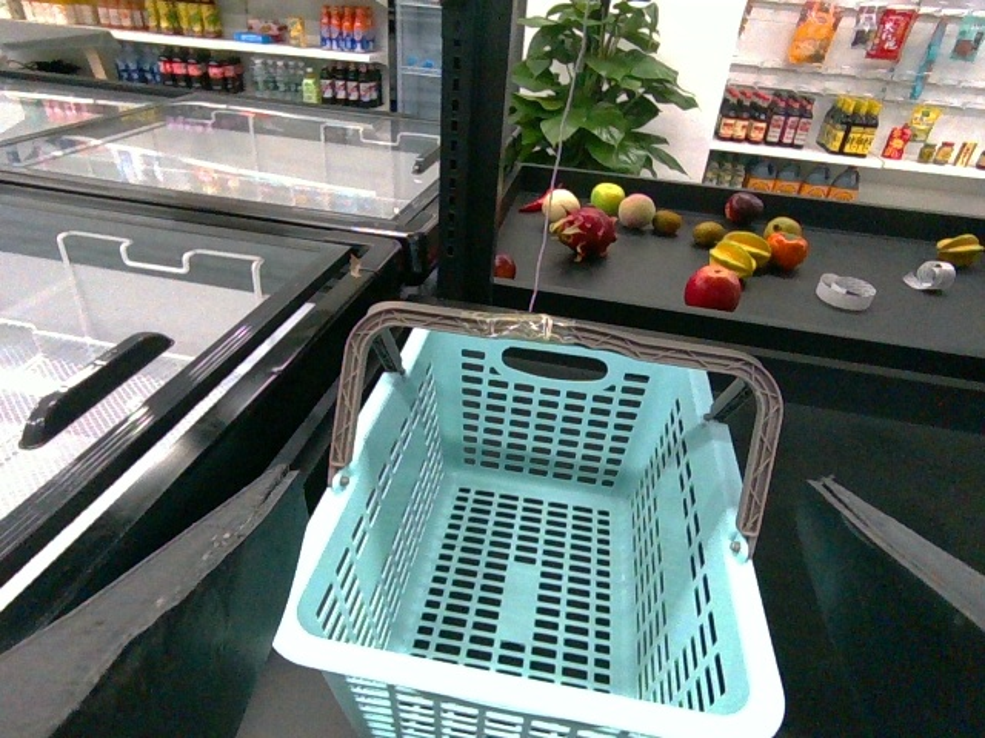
[INFO] TCP to the ribbed handle at 525,326 along tool axis (mm): 278
